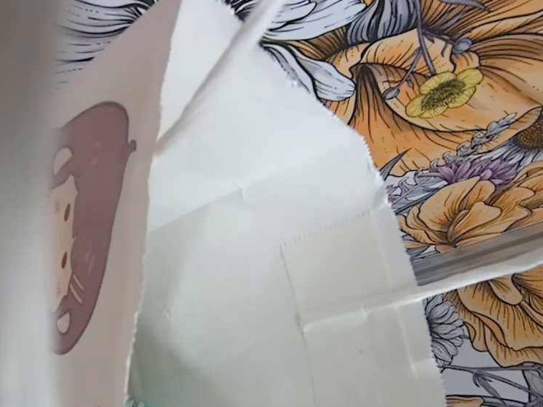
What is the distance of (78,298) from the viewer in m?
0.107

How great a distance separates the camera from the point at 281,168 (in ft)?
0.778

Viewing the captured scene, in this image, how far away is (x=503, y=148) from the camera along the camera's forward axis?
26.22 inches

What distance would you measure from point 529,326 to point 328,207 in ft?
2.186

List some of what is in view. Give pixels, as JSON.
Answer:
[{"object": "string handle", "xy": [17, 311]}]

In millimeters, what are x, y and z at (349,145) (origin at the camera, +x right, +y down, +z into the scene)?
(29, -22, 235)

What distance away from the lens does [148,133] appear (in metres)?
0.120

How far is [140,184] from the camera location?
0.112 metres

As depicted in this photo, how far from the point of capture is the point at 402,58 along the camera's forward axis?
0.531m

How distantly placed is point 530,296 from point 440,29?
457mm

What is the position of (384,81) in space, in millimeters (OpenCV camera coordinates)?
(97, -105, 550)

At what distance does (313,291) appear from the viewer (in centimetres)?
24.1

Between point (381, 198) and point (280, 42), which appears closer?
point (381, 198)

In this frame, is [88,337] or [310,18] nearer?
[88,337]

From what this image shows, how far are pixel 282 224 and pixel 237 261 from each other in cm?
2.7

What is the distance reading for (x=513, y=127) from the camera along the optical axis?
63.9 cm

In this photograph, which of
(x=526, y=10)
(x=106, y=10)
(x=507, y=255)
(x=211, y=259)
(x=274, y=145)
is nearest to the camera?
(x=274, y=145)

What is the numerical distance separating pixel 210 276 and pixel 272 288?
0.103ft
